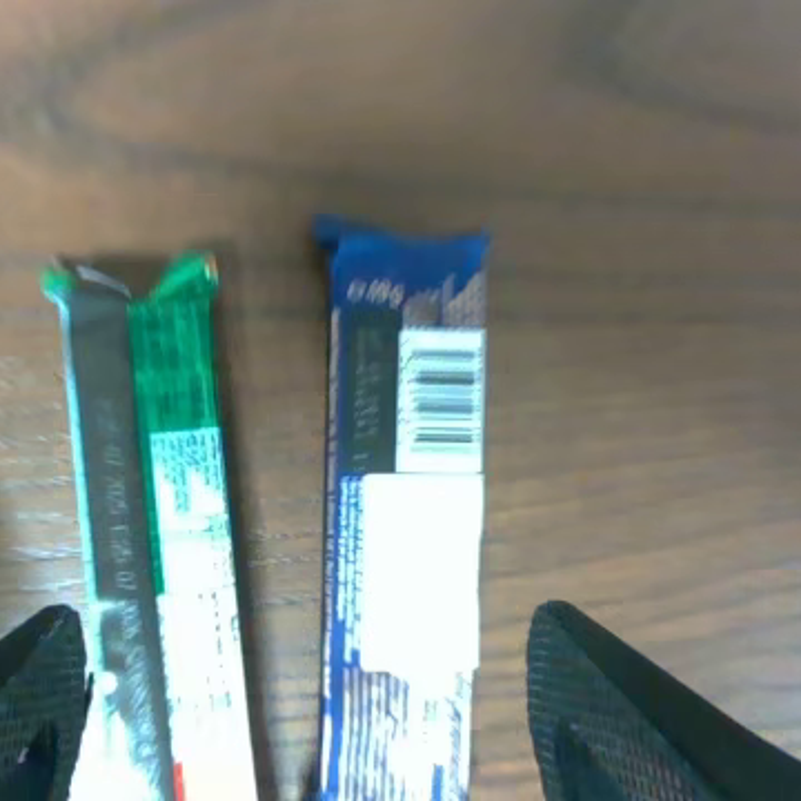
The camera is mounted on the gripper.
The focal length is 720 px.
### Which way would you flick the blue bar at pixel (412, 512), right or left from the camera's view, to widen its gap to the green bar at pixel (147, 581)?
Right

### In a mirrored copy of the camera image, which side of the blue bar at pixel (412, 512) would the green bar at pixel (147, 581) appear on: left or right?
Right

